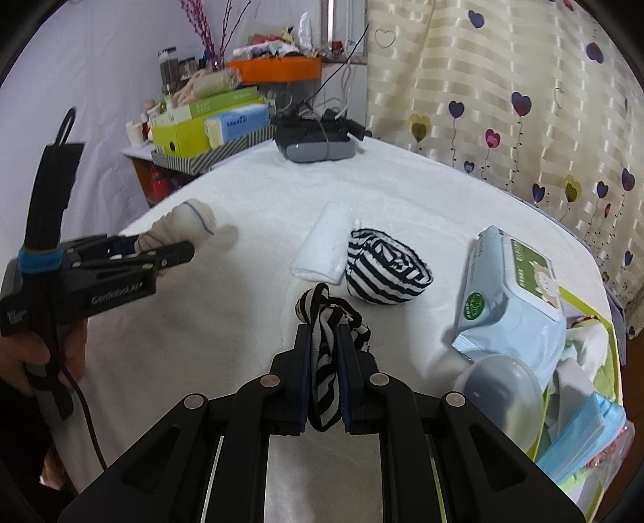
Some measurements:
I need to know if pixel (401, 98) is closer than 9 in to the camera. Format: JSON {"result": false}
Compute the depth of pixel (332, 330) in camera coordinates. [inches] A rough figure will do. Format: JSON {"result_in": 5}
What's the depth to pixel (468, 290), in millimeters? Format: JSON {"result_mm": 195}
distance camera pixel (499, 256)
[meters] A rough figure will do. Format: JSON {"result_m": 0.17}
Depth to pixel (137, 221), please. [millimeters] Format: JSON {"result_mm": 299}
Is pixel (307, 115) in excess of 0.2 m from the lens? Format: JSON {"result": true}
